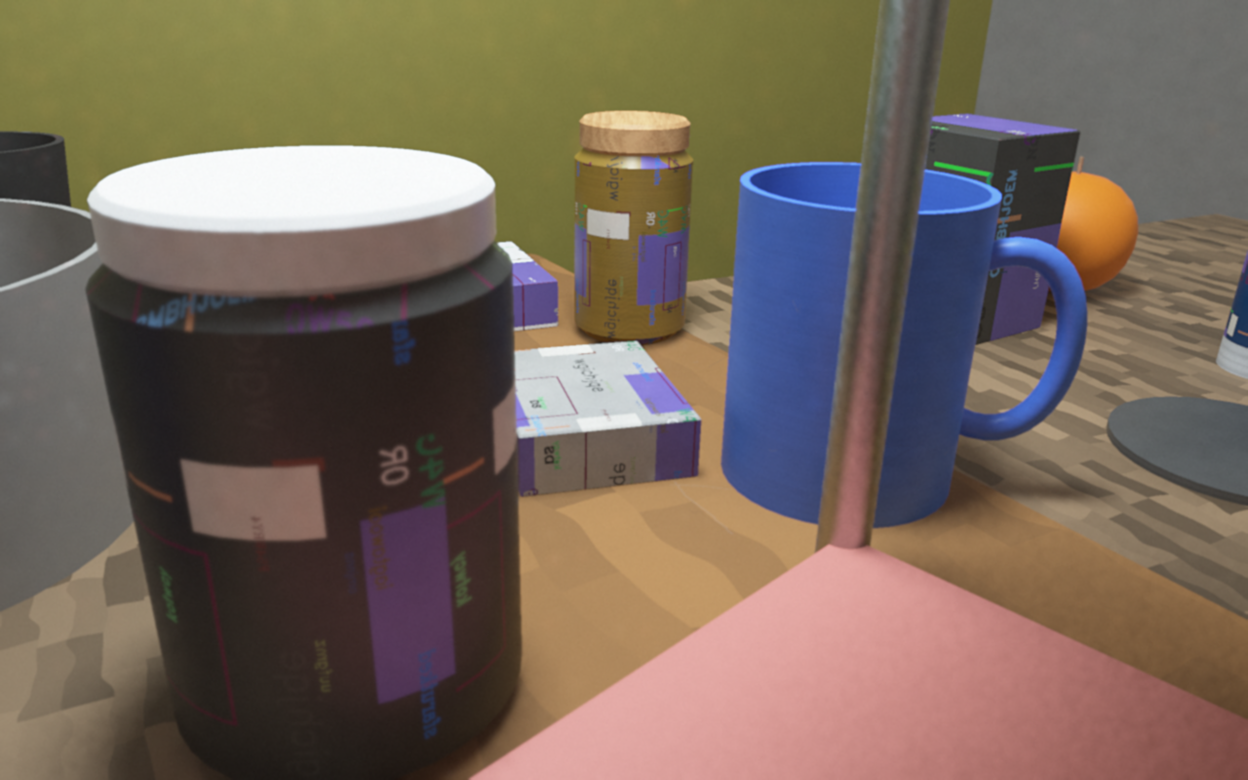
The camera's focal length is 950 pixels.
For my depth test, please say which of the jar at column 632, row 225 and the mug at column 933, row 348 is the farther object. jar
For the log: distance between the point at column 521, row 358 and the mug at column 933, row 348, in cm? 17.7
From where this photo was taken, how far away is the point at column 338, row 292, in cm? 17.9
